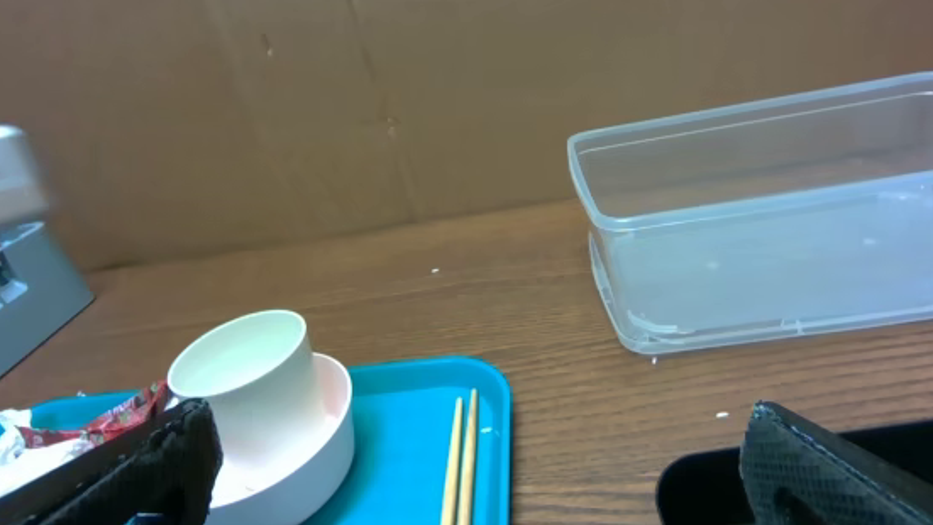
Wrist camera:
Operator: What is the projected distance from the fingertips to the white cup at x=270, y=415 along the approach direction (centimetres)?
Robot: approximately 14.6 cm
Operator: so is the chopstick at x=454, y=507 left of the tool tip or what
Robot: yes
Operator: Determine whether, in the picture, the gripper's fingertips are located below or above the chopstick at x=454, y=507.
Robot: above
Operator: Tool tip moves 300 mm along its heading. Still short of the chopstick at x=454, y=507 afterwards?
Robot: no
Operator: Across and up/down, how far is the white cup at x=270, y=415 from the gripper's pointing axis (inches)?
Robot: left 4.3 in, down 5.4 in
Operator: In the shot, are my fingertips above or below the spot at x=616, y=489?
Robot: above
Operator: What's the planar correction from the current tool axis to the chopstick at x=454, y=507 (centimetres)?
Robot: left 1.3 cm, down 18.4 cm
